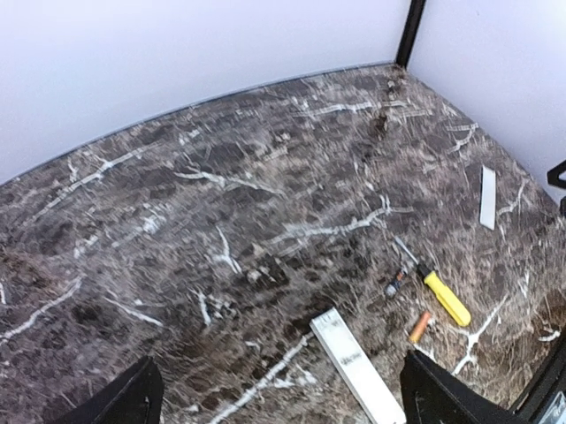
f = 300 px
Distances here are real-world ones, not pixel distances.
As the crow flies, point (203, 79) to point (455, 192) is 20.3 in.
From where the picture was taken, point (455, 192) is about 17.6 in away.
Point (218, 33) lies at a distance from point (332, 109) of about 10.5 in.
